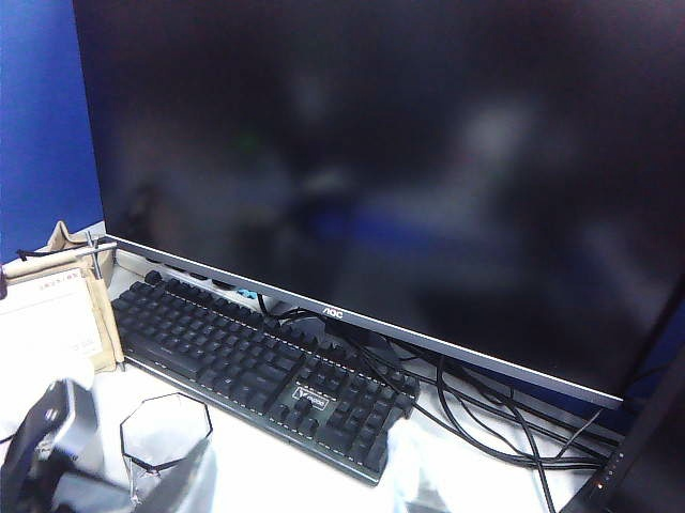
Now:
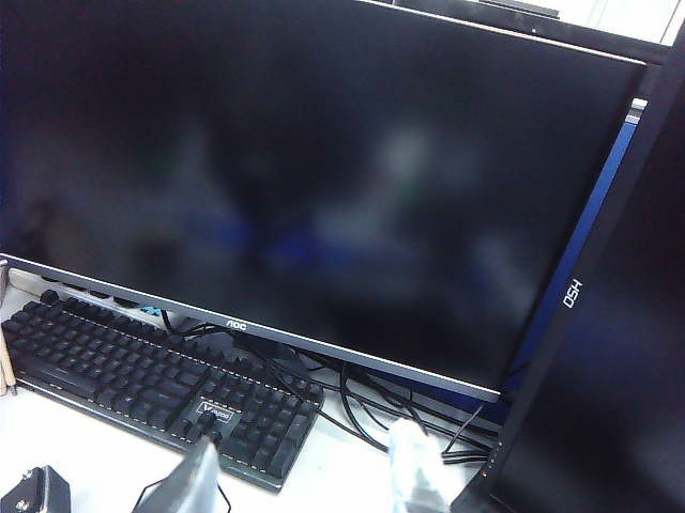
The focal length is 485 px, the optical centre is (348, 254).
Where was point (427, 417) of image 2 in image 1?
[530, 417]
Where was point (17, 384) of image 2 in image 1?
[126, 361]
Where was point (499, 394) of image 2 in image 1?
[621, 401]
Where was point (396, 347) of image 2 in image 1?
[503, 344]
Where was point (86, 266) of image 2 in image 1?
[186, 248]
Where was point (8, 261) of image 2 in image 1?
[116, 243]
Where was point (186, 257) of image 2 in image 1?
[285, 242]
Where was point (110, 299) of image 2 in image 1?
[209, 281]
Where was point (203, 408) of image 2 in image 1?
[299, 394]
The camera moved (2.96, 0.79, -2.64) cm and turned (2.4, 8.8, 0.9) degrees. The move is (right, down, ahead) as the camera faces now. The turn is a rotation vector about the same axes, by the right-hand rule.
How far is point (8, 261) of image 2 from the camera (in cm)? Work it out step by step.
Same point in image 1: (116, 243)
Lens distortion: small
Corrected for the turn = (116, 243) rotated by (-2.4, -8.8, -0.9) degrees = (16, 268)
Disparity in x = 16 - 8 = 8 px, too small to triangulate
Depth: about 59.3 cm
